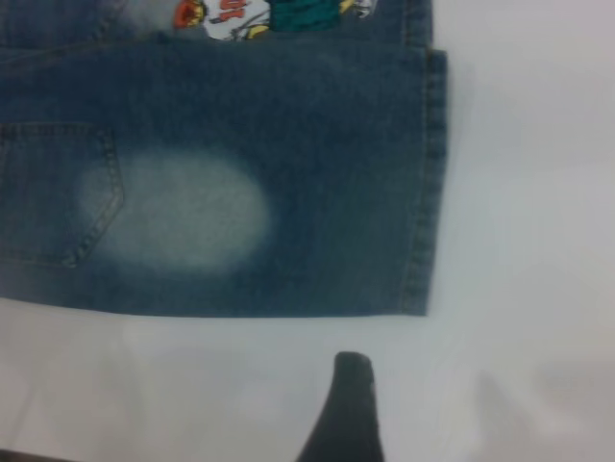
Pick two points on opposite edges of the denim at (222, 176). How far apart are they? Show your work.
Actual size ~ 21.7 cm
Opposite edges: (222, 41), (222, 316)
Size in the image = 316 - 41 = 275 px
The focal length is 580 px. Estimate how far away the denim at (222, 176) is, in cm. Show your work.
Depth = focal length * actual size / size in the image = 580 * 21.7 / 275 = 45.8 cm
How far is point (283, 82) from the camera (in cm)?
44.8
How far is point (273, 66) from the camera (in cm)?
45.3
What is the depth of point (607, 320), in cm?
36.6
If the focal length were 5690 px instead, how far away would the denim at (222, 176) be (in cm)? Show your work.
Depth = focal length * actual size / size in the image = 5690 * 21.7 / 275 = 449.0 cm
